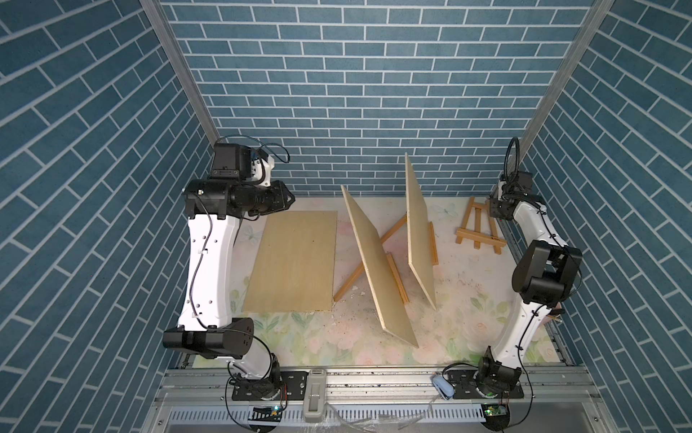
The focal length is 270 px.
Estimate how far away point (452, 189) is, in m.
1.245
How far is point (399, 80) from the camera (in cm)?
86.9
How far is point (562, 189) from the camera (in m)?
0.865
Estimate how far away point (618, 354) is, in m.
0.682
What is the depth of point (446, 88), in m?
0.889
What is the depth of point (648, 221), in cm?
61.1
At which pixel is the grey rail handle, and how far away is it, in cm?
(315, 395), 72.1 cm
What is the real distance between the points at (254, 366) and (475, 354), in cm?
63.9
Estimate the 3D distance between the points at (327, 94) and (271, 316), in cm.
76.9
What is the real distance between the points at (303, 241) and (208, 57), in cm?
68.6
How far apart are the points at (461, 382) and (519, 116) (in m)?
0.923
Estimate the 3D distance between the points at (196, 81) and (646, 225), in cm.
131.0
